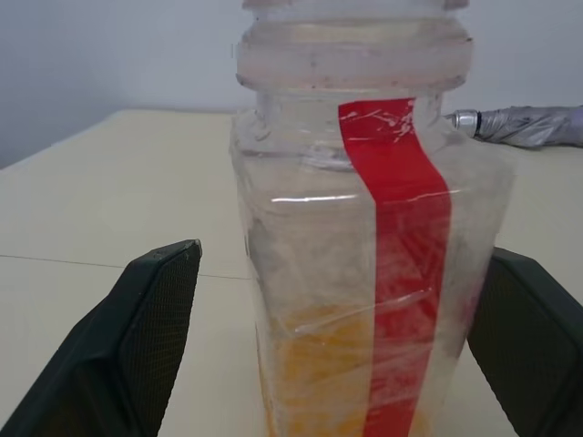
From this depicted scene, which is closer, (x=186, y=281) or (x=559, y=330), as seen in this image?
(x=559, y=330)

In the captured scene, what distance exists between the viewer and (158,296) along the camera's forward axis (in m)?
0.071

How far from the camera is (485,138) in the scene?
441 mm

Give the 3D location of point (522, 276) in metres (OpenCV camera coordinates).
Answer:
(0.047, 0.011, 0.072)

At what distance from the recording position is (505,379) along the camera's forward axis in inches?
2.88

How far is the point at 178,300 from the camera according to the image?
8.1 centimetres

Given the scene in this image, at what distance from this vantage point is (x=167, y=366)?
0.072 m

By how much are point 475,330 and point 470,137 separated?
1.377 feet

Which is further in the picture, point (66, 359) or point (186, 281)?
point (186, 281)

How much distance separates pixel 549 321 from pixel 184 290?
0.075 meters

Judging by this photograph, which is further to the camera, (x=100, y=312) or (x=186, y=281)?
(x=186, y=281)

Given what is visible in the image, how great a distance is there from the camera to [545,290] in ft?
0.221

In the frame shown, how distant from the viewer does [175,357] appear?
0.077 meters

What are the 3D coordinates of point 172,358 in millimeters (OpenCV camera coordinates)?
(-25, 29, 75)

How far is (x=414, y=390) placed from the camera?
0.083 meters

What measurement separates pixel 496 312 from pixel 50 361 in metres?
0.085

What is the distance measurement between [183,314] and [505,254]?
7.5cm

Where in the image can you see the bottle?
(364,273)
